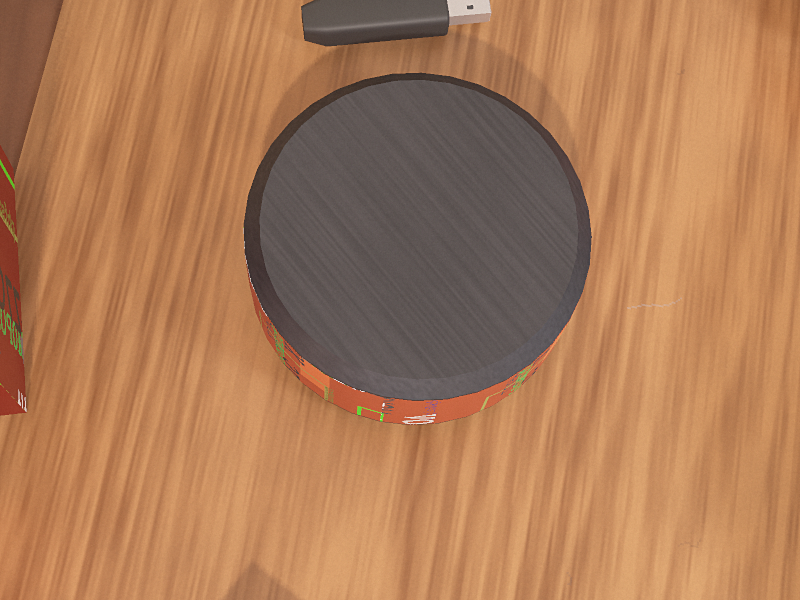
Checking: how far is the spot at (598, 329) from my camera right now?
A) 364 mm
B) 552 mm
A
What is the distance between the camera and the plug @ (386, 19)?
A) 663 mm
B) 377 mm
B
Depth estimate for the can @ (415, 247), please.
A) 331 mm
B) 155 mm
A
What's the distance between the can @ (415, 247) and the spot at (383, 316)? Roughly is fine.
19 mm
